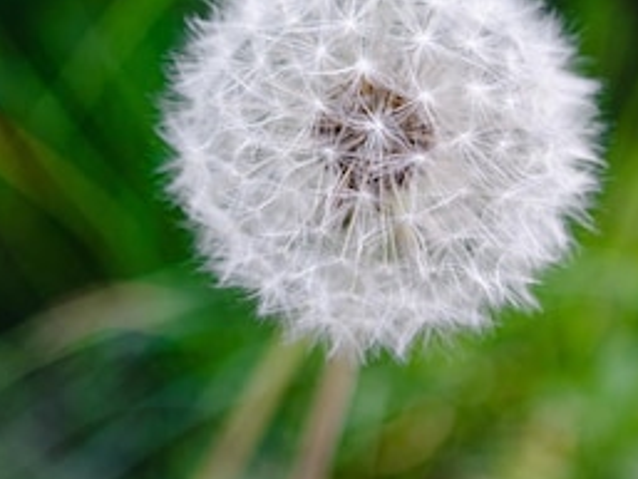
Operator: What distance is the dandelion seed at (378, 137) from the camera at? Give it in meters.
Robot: About 0.179 meters from the camera.
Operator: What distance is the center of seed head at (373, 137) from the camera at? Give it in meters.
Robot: About 0.179 meters from the camera.
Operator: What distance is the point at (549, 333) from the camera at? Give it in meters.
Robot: About 0.285 meters from the camera.
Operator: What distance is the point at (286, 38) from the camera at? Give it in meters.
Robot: About 0.184 meters from the camera.
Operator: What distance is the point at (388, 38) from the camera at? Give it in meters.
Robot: About 0.183 meters from the camera.
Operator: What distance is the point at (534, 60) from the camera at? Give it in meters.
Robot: About 0.182 meters from the camera.
